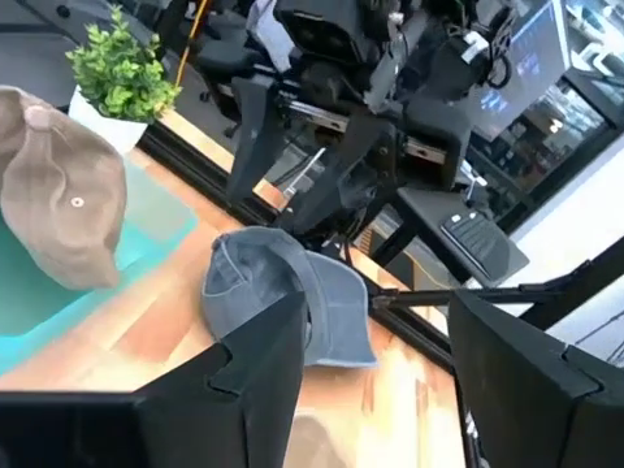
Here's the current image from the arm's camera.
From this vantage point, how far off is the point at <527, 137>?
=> It's 333.3 cm away.
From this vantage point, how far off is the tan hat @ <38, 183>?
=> It's 32.0 cm away.
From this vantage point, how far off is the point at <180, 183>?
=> It's 67.3 cm away.
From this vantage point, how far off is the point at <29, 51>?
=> It's 227.3 cm away.
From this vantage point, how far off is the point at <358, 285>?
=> It's 65.1 cm away.
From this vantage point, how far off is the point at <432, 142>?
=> It's 24.7 cm away.
